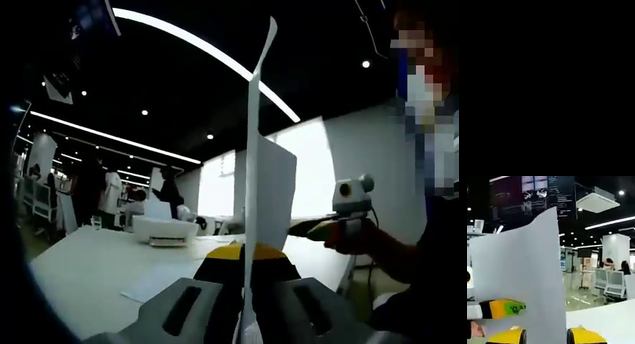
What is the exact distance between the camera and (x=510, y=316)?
0.665 feet

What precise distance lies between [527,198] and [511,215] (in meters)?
0.15

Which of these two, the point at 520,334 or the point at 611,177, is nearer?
the point at 520,334

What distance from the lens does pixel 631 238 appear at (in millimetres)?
5881

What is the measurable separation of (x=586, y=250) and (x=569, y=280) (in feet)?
4.37

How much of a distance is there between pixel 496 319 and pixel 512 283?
0.07 meters

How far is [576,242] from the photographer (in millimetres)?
5719

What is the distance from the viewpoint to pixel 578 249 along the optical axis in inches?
217.71

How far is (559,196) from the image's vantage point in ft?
2.62

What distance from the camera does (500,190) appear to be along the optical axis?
2.889 feet

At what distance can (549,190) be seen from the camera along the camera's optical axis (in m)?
0.80

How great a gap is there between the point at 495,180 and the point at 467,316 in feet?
3.21

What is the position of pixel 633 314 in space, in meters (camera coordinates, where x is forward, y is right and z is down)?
(0.662, 0.445, 0.289)

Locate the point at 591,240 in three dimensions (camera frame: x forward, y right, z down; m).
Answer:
(5.743, 1.632, -0.789)

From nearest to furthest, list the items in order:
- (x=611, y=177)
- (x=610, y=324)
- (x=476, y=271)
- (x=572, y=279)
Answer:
(x=476, y=271) < (x=610, y=324) < (x=611, y=177) < (x=572, y=279)

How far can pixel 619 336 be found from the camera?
0.44 meters

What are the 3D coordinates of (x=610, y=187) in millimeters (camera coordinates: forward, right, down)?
(2968, 1387, -1690)

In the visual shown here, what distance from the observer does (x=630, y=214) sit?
4.14m

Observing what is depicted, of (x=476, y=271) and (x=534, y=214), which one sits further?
(x=534, y=214)

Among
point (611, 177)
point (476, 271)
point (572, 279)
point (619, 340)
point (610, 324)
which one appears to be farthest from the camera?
point (572, 279)

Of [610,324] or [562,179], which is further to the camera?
[562,179]

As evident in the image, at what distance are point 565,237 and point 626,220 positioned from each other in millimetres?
2447

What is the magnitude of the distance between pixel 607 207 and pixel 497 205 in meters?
3.20
